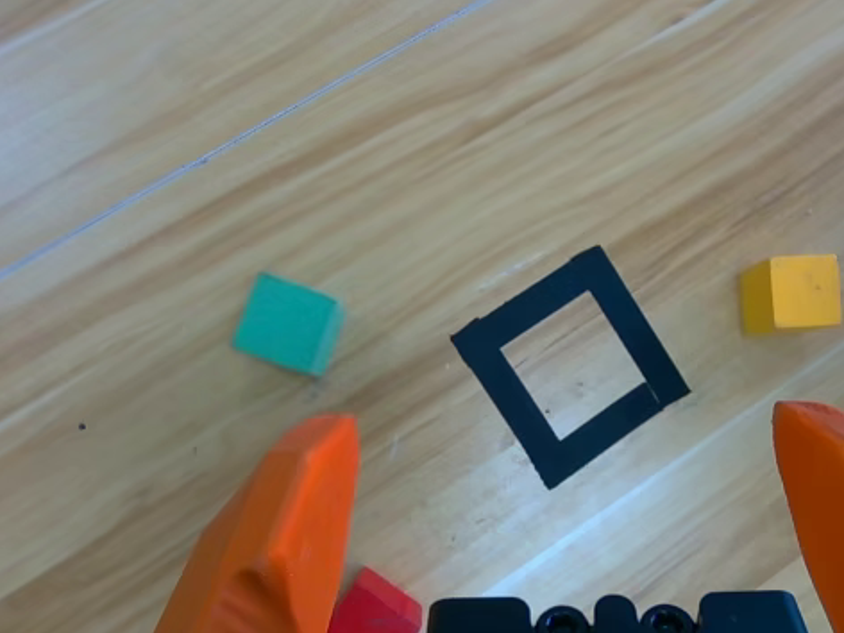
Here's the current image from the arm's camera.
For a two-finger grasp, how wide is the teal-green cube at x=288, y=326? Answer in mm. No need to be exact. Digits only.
45
